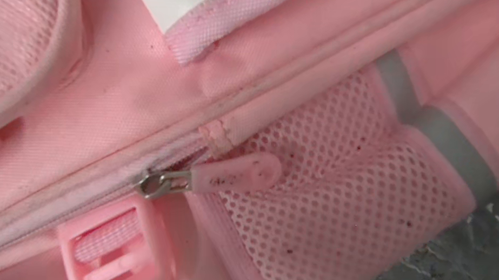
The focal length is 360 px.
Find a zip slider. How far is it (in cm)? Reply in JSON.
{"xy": [248, 173], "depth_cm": 12.1}
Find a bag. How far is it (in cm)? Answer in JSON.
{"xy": [11, 151], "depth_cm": 11.6}
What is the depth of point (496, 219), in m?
0.17
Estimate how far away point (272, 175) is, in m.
0.12
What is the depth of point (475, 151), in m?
0.12
